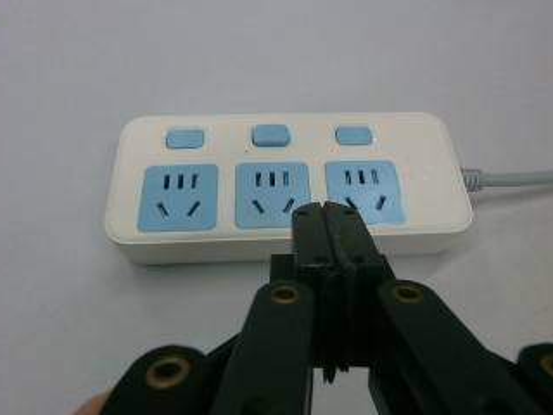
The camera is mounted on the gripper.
Which would the camera see as farther away: the spot at 419,82 or the power strip at 287,185?
=> spot at 419,82
Please determine how far apart the power strip at 287,185 and the small light-blue switch at 270,135 are. (in centimeters)
=> 2.9
How far off is the spot at 286,21 from whoever took this picture? (in centimeters)
=> 27.4
From the camera's point of view, which is nearer: the small light-blue switch at 270,135 or the spot at 88,137?
=> small light-blue switch at 270,135
The spot at 95,237 farther than the spot at 303,263 by? (in centimeters)
=> 10.8
